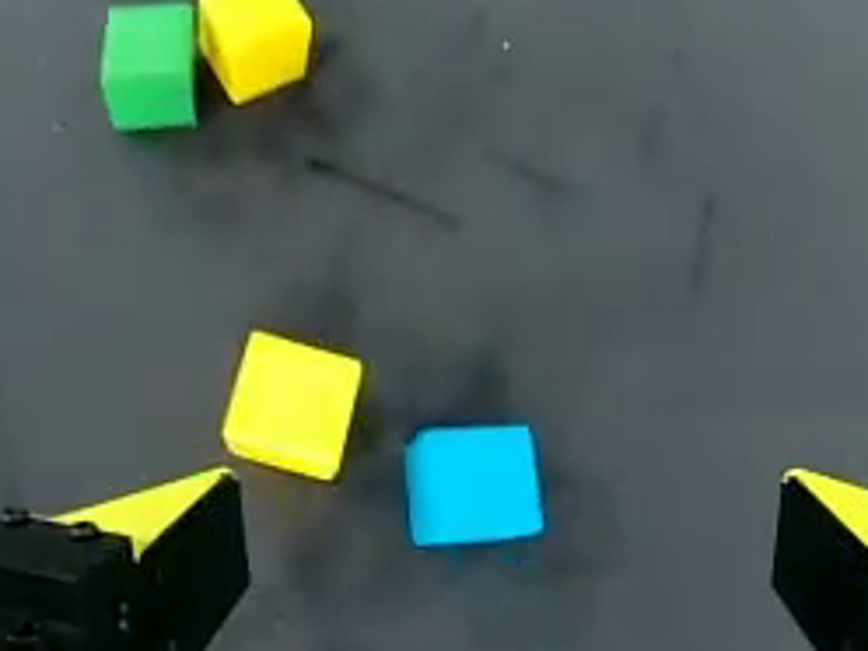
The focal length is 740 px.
Question: If the robot pushed the green cube at pixel x=145, y=36 sideways toward the blue cube at pixel x=470, y=477, would it push to the right or left, as seen by the camera?
Answer: right

Question: If you swept your eyes up from the bottom edge of the picture, which of the green cube at pixel x=145, y=36 or the yellow cube at pixel x=292, y=404 would you come to first?
Answer: the yellow cube

Question: If this photo were flipped upside down, would the green cube at pixel x=145, y=36 appear below the yellow cube at pixel x=292, y=404?
Answer: yes

Question: If I tell someone standing where the camera is to look right of the blue cube at pixel x=470, y=477 to find the green cube at pixel x=145, y=36, is that correct advice?
Answer: no

